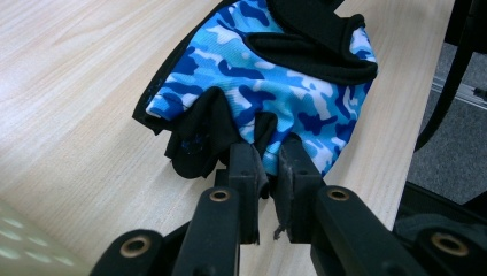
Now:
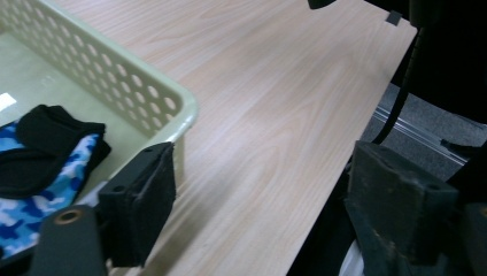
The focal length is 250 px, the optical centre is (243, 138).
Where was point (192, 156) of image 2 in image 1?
hidden
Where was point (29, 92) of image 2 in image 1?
out of view
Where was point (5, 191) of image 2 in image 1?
moved
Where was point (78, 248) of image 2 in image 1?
on the gripper
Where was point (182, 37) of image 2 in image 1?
[108, 26]
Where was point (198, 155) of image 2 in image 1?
hidden
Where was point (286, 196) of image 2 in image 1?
out of view
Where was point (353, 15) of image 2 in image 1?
out of view
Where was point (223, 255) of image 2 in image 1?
out of view
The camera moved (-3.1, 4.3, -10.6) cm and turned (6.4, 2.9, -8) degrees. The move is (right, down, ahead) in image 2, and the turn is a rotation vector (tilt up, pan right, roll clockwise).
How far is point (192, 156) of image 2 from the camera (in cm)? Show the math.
Same point in image 1: hidden, so can't triangulate
Estimated depth: about 21.9 cm
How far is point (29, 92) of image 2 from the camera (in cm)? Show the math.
Same point in image 1: out of view, so can't triangulate
Estimated depth: about 22.7 cm
